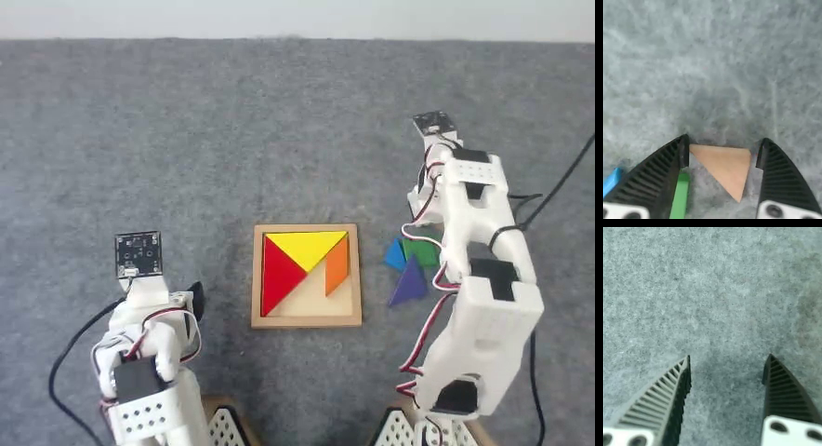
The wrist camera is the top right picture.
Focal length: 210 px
The estimated distance from point (605, 150) to the tan triangle at (723, 166) is 69 mm.
The estimated depth of point (691, 50) from the camera is 100 mm.
The picture puts point (605, 150) at a depth of 117 mm.
Of point (764, 197) and point (723, 154), the more distant from the viewpoint is point (723, 154).
In the depth comparison of point (708, 82) and point (653, 191), the closer one is point (653, 191).
